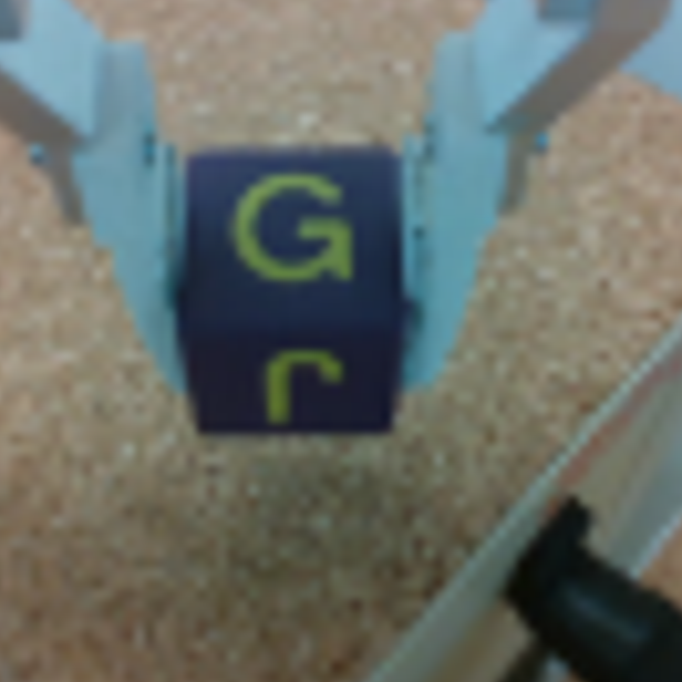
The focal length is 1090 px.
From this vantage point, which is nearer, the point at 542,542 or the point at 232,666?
the point at 232,666

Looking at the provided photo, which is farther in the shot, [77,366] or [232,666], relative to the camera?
[77,366]

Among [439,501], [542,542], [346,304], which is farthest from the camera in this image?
[542,542]

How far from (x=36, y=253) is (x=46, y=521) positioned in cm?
7.8

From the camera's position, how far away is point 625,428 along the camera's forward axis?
297 millimetres

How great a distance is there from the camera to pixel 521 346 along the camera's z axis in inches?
10.48

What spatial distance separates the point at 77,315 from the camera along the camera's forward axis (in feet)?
0.88

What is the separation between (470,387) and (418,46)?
0.417ft

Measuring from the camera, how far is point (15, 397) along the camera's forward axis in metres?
0.25

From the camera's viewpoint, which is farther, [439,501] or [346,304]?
[439,501]

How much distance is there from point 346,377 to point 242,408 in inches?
0.84

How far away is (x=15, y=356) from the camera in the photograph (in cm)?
25.9

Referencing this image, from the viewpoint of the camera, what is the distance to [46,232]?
11.14 inches

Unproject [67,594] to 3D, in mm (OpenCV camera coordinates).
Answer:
(-56, 52, 224)

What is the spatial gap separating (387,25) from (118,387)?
15.4cm

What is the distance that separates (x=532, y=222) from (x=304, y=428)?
0.399 ft

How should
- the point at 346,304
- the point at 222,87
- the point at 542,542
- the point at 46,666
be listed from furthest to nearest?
the point at 222,87 → the point at 542,542 → the point at 46,666 → the point at 346,304

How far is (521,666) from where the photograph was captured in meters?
0.50

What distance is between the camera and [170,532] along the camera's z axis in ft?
0.76

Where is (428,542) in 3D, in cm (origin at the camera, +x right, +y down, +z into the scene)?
(1.9, 4.3, 23.4)

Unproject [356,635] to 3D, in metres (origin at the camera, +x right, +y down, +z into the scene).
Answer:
(0.003, 0.060, 0.221)

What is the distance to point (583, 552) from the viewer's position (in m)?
0.30

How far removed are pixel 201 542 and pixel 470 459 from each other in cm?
6.3
